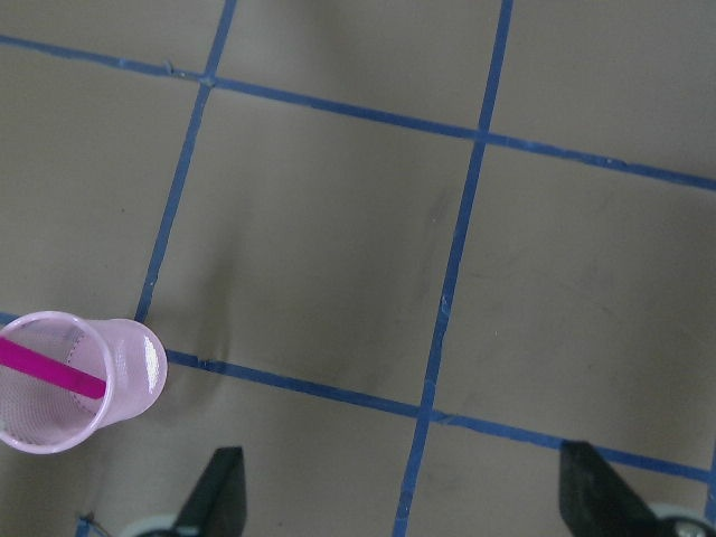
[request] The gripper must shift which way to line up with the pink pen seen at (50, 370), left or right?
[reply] Left.
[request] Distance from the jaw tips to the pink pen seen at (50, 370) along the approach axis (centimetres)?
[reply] 18.6 centimetres.
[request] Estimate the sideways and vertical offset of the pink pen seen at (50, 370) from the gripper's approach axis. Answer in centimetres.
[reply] 22.0 centimetres left, 3.2 centimetres down.
